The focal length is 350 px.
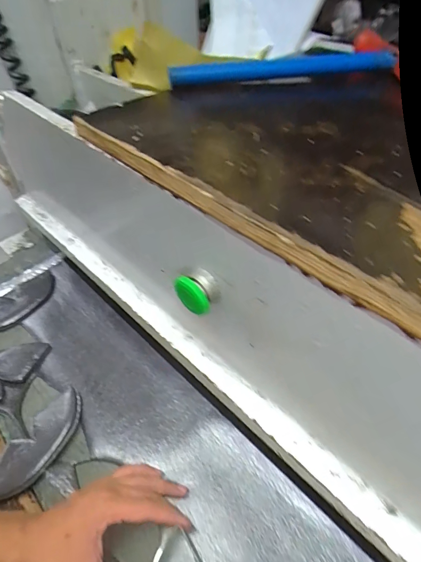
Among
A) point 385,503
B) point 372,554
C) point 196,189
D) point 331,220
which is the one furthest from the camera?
point 372,554

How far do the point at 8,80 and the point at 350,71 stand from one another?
518 millimetres

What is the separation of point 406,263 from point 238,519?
33.1 centimetres

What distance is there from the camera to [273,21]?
1.922 feet

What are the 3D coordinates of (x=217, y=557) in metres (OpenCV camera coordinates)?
(0.007, 0.276, 0.350)

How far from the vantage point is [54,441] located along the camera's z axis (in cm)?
42.6

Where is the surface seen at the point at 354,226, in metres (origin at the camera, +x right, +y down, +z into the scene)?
(0.087, -0.033, 0.213)

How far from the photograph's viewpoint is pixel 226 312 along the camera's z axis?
0.402 meters

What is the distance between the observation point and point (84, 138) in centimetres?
33.6

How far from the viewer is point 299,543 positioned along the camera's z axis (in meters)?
0.355

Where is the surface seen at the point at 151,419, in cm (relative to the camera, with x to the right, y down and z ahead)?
(-7.5, 17.8, 44.8)

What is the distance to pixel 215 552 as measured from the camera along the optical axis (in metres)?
0.353

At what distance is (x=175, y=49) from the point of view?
46.7 cm

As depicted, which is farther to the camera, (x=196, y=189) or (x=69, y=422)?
(x=69, y=422)

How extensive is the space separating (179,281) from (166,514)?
0.232m

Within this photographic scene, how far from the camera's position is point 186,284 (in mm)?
296

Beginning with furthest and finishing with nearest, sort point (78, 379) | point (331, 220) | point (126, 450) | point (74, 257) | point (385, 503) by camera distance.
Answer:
1. point (74, 257)
2. point (78, 379)
3. point (126, 450)
4. point (385, 503)
5. point (331, 220)

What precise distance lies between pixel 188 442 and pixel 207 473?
4.1 cm

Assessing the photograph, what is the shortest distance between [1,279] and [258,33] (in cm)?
62.2

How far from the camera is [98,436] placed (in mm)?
439

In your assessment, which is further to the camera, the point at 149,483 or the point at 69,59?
the point at 69,59

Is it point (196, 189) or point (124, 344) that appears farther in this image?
point (124, 344)

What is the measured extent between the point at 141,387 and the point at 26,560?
21.0 centimetres
